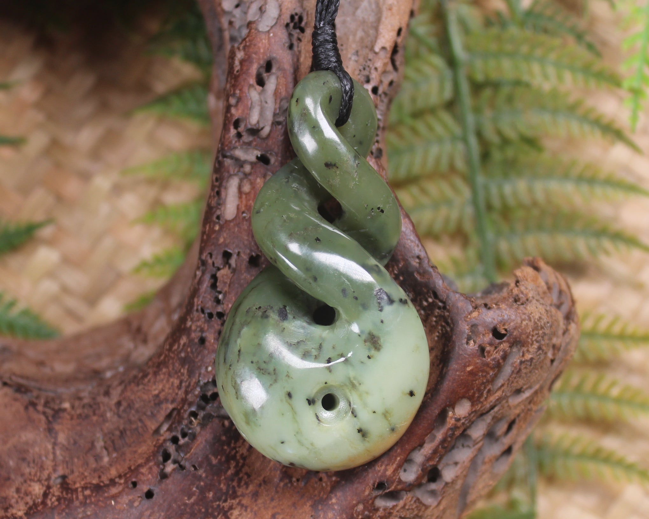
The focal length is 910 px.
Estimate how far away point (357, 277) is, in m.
0.12
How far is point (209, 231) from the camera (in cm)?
14.1
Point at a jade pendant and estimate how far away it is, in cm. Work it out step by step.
Location: (323, 301)
Endpoints: (320, 467), (330, 74)
Size in the image = sqrt((330 - 320)^2 + (467 - 74)^2) = 393 px
True size ≈ 5.4 cm
Distance = focal length * true size / size in the image = 910 * 5.4 / 393 = 12.5 cm
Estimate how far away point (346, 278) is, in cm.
12.4
